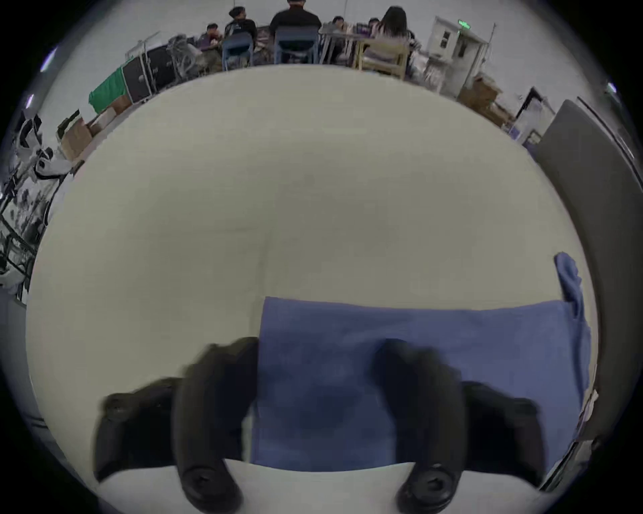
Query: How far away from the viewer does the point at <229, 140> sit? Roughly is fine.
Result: 218mm.
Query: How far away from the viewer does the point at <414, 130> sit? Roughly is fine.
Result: 258mm.
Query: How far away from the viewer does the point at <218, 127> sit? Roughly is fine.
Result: 232mm.
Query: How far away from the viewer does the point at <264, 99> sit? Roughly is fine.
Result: 274mm.
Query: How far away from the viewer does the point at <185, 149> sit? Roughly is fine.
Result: 212mm.
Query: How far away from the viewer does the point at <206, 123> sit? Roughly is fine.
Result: 239mm.
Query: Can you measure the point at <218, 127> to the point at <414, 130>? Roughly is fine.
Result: 330mm.
